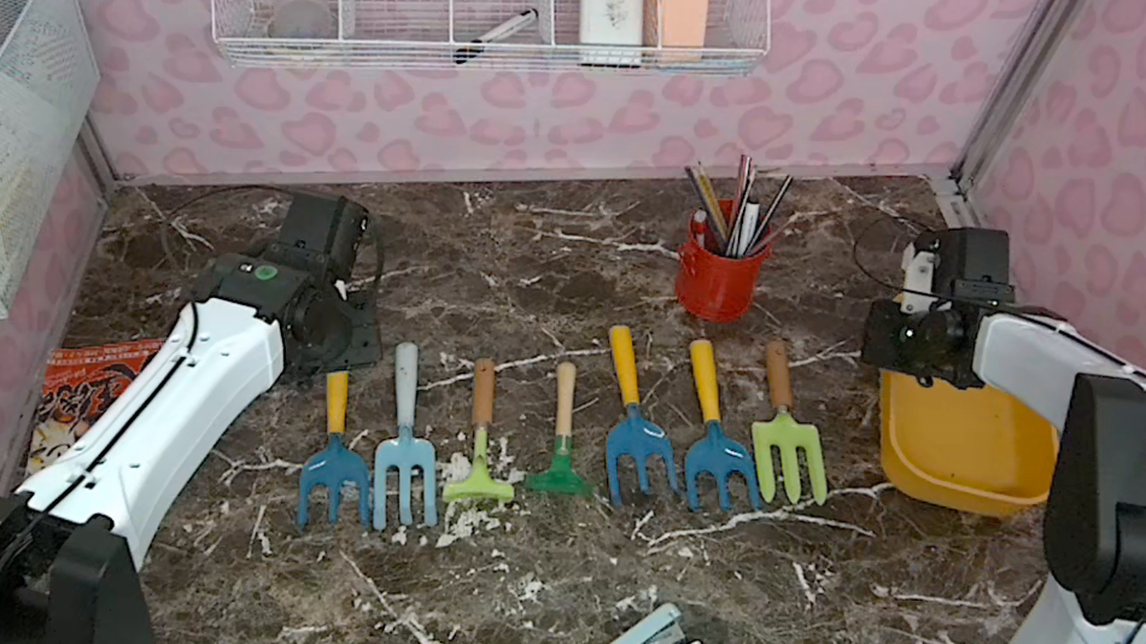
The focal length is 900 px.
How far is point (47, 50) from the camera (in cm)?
95.1
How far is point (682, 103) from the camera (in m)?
1.19
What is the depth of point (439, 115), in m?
1.20
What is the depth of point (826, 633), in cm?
85.1
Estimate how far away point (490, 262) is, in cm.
114.6
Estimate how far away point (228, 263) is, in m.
0.63
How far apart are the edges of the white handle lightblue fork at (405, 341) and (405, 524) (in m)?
0.21
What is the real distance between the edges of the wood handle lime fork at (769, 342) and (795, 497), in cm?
17.5
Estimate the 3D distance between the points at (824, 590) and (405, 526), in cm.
41.5
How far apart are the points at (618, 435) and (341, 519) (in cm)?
30.4
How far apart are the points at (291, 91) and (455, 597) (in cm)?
65.8
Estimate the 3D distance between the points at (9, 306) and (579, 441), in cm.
57.7
